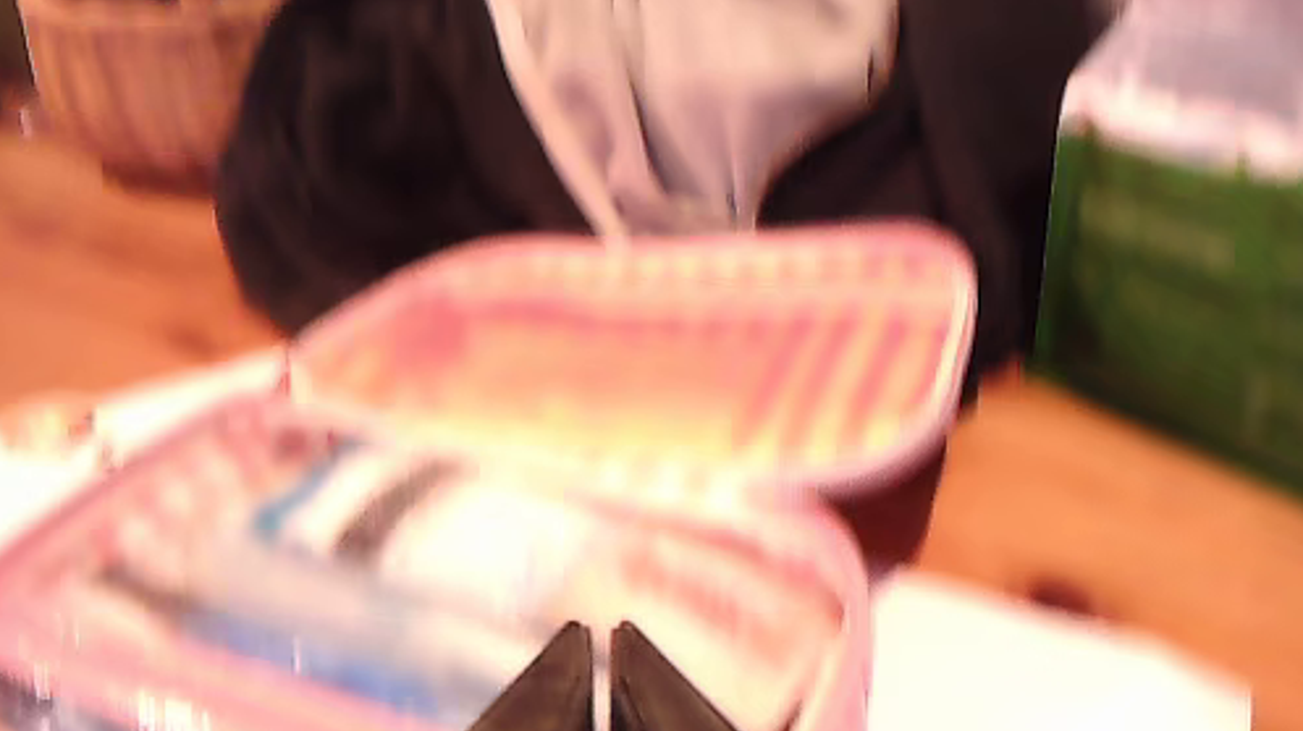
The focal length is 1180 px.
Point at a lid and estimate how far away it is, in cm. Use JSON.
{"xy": [782, 357], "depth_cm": 45.9}
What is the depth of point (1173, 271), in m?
0.458
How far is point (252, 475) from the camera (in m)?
0.398
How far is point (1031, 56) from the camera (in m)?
0.534
